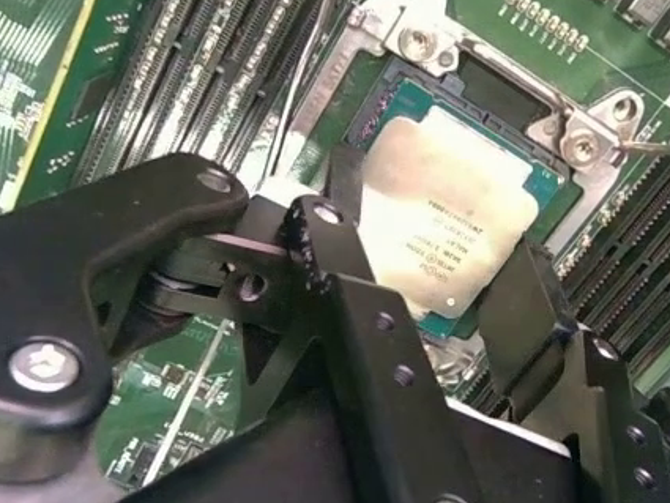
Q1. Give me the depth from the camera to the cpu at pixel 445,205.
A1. 0.147 m

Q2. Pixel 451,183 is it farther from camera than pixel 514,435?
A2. yep

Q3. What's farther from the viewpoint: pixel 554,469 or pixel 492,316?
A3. pixel 492,316

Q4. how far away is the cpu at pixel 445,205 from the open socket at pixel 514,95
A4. 0.031 m

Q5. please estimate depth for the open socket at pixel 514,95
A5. 0.144 m

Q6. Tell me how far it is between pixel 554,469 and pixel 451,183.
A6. 0.076 m

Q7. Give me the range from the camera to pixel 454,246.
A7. 0.150 m

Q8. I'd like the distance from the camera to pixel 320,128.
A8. 0.151 m

